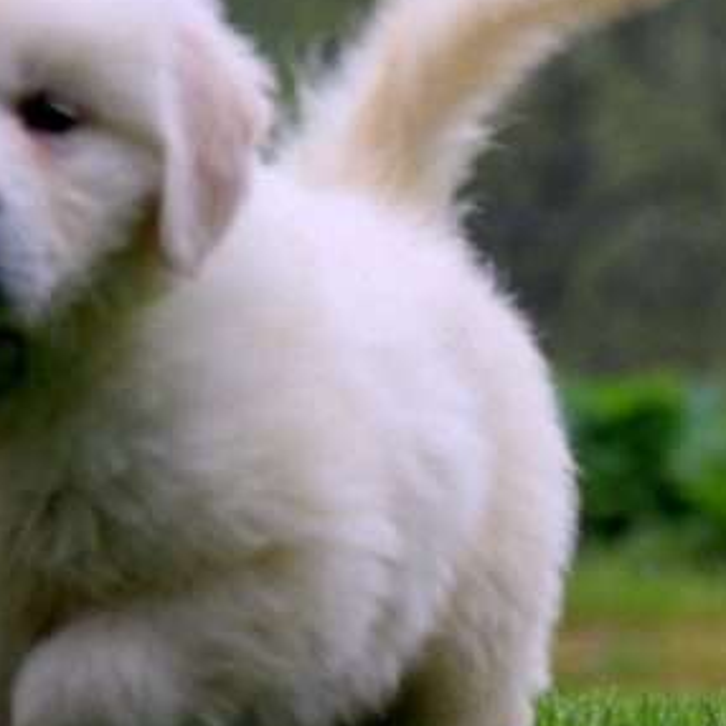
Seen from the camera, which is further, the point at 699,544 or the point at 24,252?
the point at 699,544

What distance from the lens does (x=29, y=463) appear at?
400 cm

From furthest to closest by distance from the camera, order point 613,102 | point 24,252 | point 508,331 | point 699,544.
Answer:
point 613,102 > point 699,544 > point 508,331 > point 24,252

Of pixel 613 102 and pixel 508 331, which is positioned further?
pixel 613 102

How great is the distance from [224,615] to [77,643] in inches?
8.0

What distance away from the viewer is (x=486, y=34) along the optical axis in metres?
5.27

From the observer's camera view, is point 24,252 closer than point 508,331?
Yes

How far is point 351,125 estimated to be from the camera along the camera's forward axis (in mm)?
5277

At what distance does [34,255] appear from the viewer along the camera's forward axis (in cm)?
375

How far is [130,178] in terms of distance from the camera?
3911mm

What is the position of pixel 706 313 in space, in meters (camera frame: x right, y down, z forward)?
(3.36, -0.48, 29.26)

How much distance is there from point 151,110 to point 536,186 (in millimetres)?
24887

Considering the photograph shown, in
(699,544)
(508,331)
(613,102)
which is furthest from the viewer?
(613,102)

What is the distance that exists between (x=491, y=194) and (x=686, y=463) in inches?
579

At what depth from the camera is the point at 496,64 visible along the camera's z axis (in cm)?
530

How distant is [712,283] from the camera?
29.2 meters

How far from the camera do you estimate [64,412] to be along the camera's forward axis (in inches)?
158

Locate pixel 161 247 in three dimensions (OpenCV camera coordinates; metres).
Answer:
(-0.27, -0.15, 3.96)

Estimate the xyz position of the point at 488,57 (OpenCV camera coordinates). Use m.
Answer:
(0.22, -0.54, 5.29)

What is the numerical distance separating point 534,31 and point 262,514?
1.57 meters

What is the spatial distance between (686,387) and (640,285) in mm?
14462

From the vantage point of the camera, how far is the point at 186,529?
3.98 metres

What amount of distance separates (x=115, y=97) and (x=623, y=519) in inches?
403
